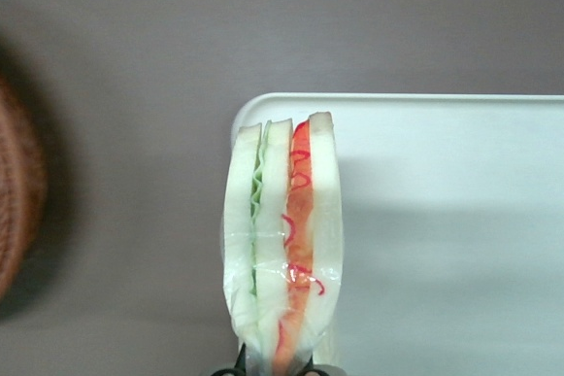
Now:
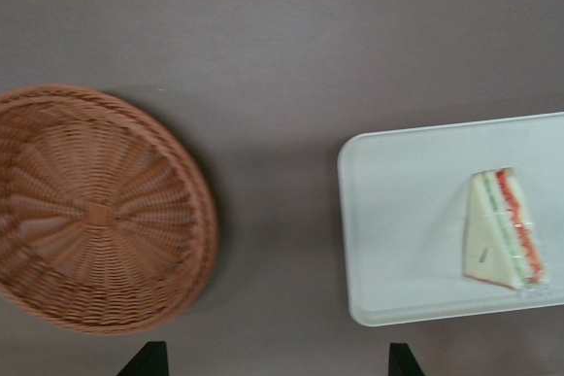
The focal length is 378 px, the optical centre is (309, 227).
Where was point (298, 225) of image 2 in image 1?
[173, 225]
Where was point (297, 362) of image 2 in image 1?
out of view
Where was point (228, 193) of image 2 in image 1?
[79, 163]
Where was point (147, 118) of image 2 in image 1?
out of view
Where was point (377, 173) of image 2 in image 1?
hidden
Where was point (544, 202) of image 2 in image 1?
[549, 243]
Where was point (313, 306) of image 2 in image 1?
[189, 349]
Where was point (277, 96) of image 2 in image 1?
[153, 29]
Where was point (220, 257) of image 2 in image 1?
[65, 255]
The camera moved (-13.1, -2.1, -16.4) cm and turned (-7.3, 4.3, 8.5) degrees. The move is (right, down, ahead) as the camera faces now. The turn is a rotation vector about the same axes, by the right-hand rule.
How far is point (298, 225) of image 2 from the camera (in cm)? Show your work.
Same point in image 1: (173, 225)
Lens distortion: small
With the camera's turn undone = (173, 225) rotated by (7.3, -4.3, -8.5) degrees = (137, 199)
Shift in x = 137 - 298 = -161 px
Pixels from centre = 137 - 309 = -172 px
Depth = (focal length * move right - pixels from centre * move ahead) / shift = (378 * (-13.1) - (-172) * (-16.4)) / (-161) = (-4951.8 - 2820.8) / (-161) = -7772.6 / (-161) = 48.3 cm
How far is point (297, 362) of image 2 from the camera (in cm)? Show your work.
Same point in image 1: out of view, so can't triangulate
Depth by eye ≈ 55.8 cm
